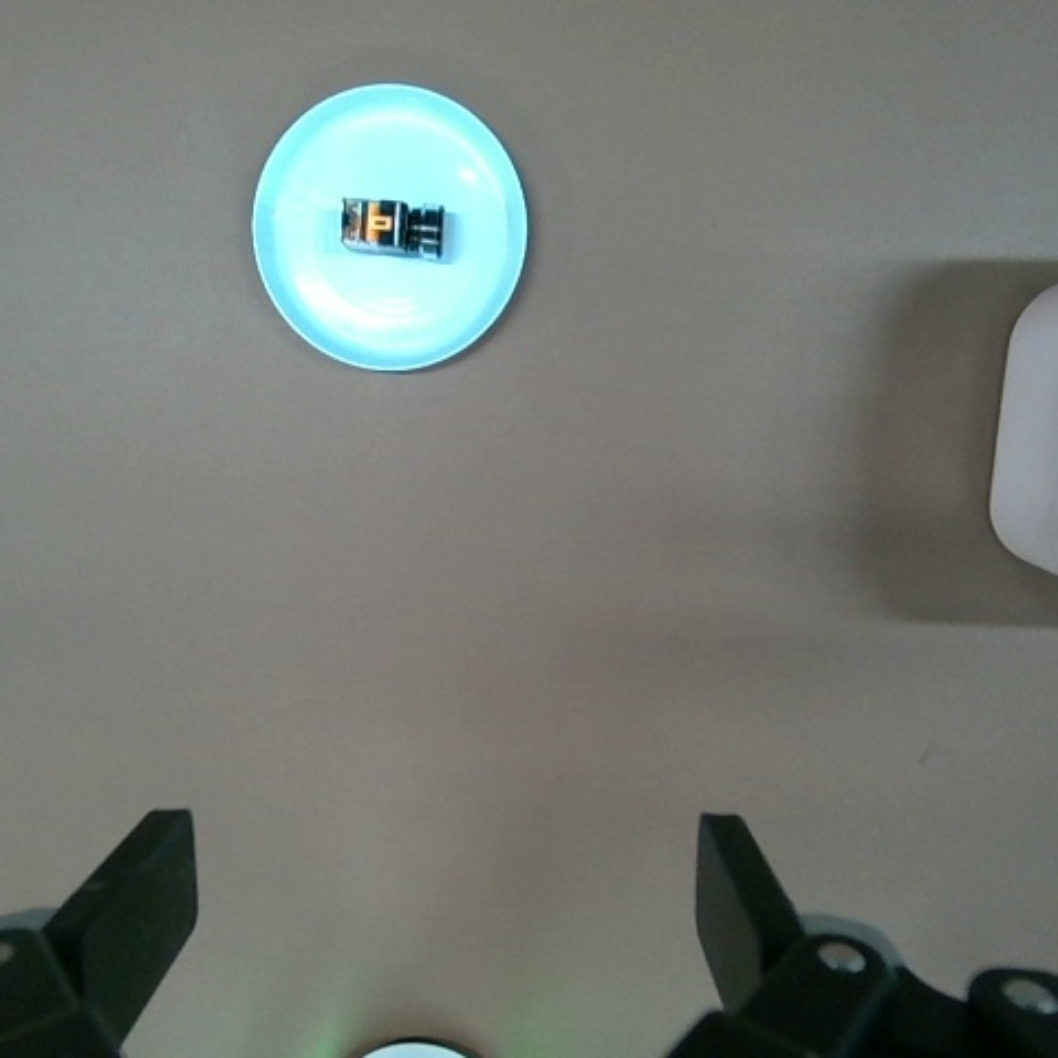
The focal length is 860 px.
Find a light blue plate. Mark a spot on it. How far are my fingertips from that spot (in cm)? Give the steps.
Where the fingertips would meet: pixel (447, 861), depth: about 16.4 cm
Light blue plate: pixel (378, 142), depth: about 57.4 cm
Ahead = object depth - fingertip depth = 57.4 - 16.4 = 41.0 cm
Right of the fingertips: about -7.2 cm
Down from the fingertips: about -33.0 cm
Distance = sqrt(ahead^2 + right^2 + down^2) = sqrt(41.0^2 + (-7.2)^2 + (-33.0)^2) = 53.1 cm
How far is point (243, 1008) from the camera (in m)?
0.694
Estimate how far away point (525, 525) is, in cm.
62.1
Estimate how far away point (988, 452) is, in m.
0.604
